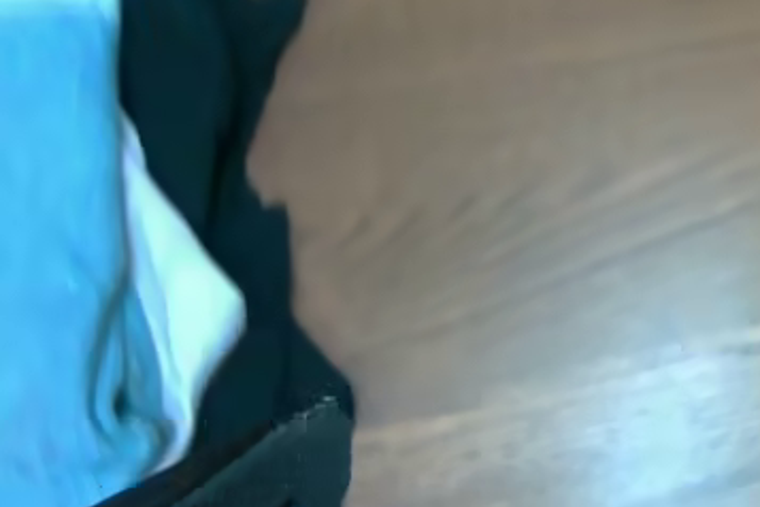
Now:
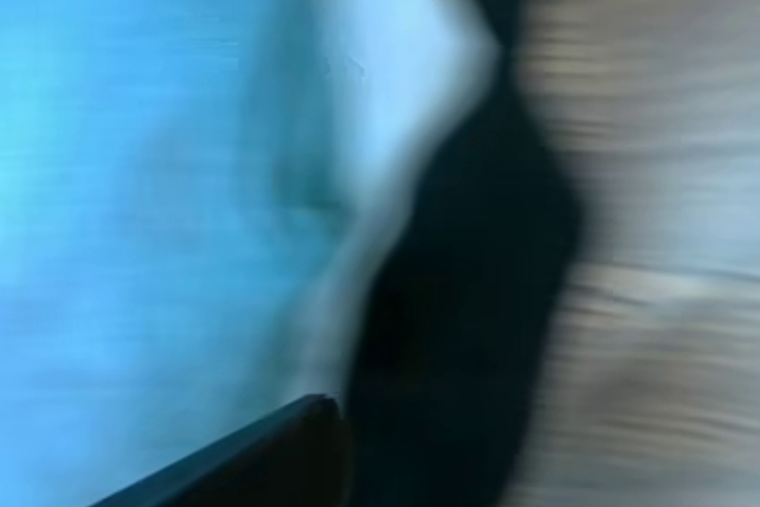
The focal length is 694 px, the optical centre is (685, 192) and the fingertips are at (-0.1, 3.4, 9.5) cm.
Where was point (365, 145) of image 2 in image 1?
[167, 380]
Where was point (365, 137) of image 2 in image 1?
[168, 375]
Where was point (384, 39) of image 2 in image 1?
[176, 310]
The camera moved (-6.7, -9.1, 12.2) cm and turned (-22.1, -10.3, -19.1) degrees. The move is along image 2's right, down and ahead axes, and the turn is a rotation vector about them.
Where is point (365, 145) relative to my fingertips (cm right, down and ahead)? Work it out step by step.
Match in image 1: (167, 380)
Lens distortion: small
Without the rotation = (167, 380) rotated by (22.1, 10.3, 19.1) degrees = (346, -37)
Disparity in y = -37 - 145 = -182 px
Pixels from centre = -37 - 192 = -229 px
Depth = (focal length * move down - pixels from centre * move ahead) / disparity = (694 * (-9.1) - (-229) * 12.2) / (-182) = (-6315.4 - (-2793.8)) / (-182) = -3521.6 / (-182) = 19.3 cm
Right of the camera = (x - centre x) * depth / focal length = (365 - 685) * 19.3 / 694 = -8.9 cm
Down from the camera = (y - centre y) * depth / focal length = (145 - 192) * 19.3 / 694 = -1.3 cm
From the fingertips = (right, down, depth) - fingertips = (-8.9, -1.3, 19.3) - (-0.1, 3.4, 9.5) = (-8.8, -4.7, 9.8) cm
Between the fingers? no
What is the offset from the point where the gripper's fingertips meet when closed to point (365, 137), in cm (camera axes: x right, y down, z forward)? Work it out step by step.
Match in image 1: (168, 375)
Lens distortion: small
Without the rotation = (168, 375) rotated by (22.1, 10.3, 19.1) degrees = (347, -42)
Disparity in y = -42 - 137 = -179 px
Pixels from centre = -42 - 192 = -234 px
Depth = (focal length * move down - pixels from centre * move ahead) / disparity = (694 * (-9.1) - (-234) * 12.2) / (-179) = (-6315.4 - (-2854.8)) / (-179) = -3460.6 / (-179) = 19.3 cm
Right of the camera = (x - centre x) * depth / focal length = (365 - 685) * 19.3 / 694 = -8.9 cm
Down from the camera = (y - centre y) * depth / focal length = (137 - 192) * 19.3 / 694 = -1.5 cm
From the fingertips = (right, down, depth) - fingertips = (-8.9, -1.5, 19.3) - (-0.1, 3.4, 9.5) = (-8.8, -4.9, 9.8) cm
Between the fingers? no
